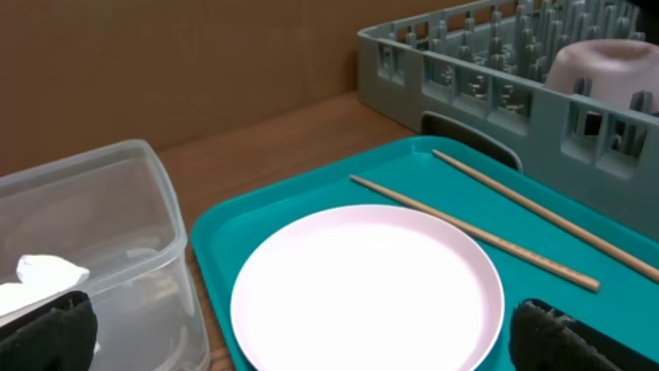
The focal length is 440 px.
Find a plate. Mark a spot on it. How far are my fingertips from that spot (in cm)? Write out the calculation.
Where the fingertips would meet: at (300, 316), depth ≈ 9.5 cm
Plate: at (367, 302), depth ≈ 31.4 cm
Ahead = object depth - fingertip depth = 31.4 - 9.5 = 21.9 cm
Right of the fingertips ≈ 4.6 cm
Down from the fingertips ≈ 6.7 cm
Distance = √(ahead² + right² + down²) = √(21.9² + 4.6² + 6.7²) = 23.4 cm
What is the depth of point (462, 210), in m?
0.40
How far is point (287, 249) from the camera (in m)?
0.36
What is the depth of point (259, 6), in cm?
58.8
